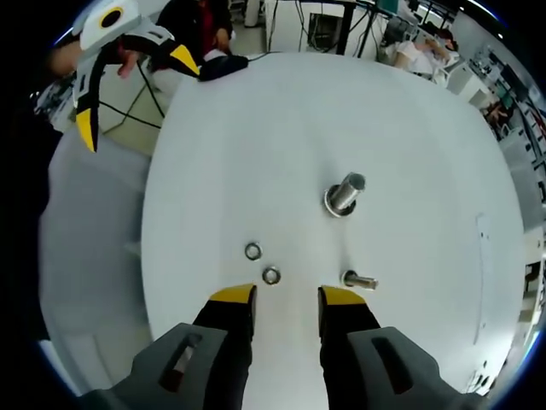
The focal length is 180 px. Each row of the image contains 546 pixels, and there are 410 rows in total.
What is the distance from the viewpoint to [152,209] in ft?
0.66

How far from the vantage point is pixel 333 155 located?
218 millimetres

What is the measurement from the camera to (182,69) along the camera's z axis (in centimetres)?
13.3

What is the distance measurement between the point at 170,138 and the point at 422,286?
42.3 cm

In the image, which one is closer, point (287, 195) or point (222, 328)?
point (222, 328)

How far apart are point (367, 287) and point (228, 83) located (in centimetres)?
37.1

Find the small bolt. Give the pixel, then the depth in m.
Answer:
[358, 278], 0.146 m

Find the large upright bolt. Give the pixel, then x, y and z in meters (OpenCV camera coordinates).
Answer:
[345, 195], at (0.057, -0.012, 0.148)

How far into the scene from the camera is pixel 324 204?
0.604 ft

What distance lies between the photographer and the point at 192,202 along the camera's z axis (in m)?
0.20

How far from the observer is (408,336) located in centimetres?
14.4

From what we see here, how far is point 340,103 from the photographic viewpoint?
24.9 cm

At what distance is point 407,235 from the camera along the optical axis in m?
0.18

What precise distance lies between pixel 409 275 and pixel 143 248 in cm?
34.1

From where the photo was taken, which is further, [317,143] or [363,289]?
[317,143]

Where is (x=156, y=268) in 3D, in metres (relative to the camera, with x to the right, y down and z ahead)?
(-0.152, 0.074, 0.178)

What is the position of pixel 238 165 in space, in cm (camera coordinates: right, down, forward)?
(-5.0, -5.4, 21.5)

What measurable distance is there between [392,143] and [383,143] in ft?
0.06

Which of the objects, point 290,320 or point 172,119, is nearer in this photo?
point 290,320
